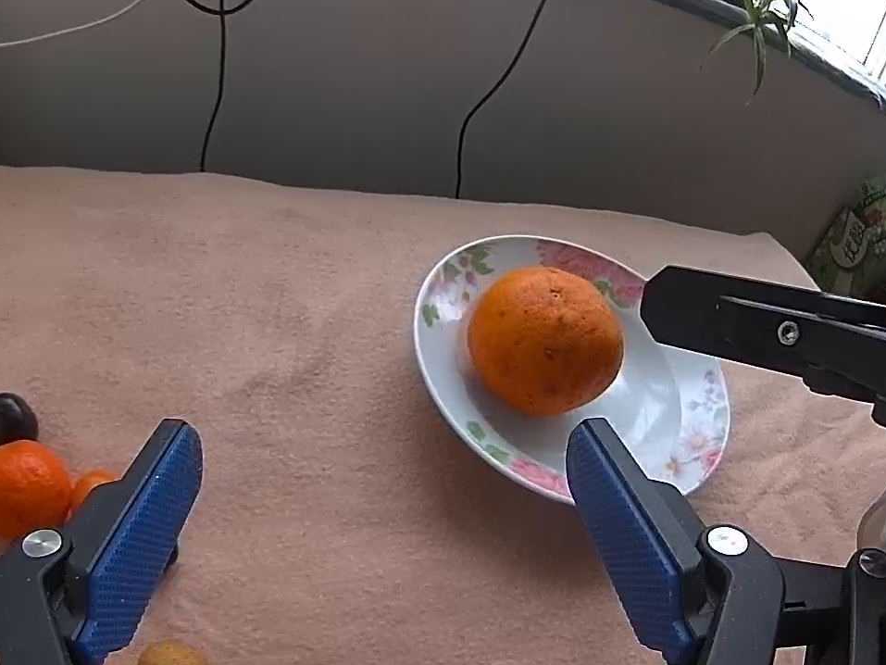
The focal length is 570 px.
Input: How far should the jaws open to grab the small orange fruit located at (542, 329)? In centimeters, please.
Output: 6.8 cm.
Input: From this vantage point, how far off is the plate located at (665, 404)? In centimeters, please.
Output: 27.8 cm.
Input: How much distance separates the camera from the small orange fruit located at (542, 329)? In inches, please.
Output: 9.4 in.
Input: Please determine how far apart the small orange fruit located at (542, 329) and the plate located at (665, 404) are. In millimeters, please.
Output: 105 mm.
